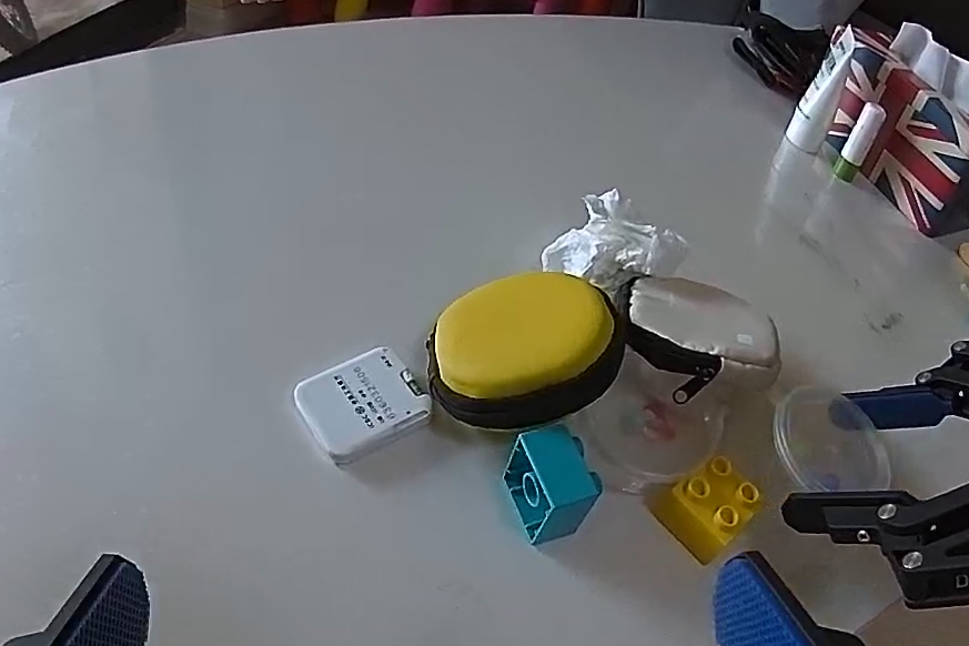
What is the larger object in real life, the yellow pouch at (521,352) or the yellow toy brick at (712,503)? yellow pouch
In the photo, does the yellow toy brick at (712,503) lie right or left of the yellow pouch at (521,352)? right
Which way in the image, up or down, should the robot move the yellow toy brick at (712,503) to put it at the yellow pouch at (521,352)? up
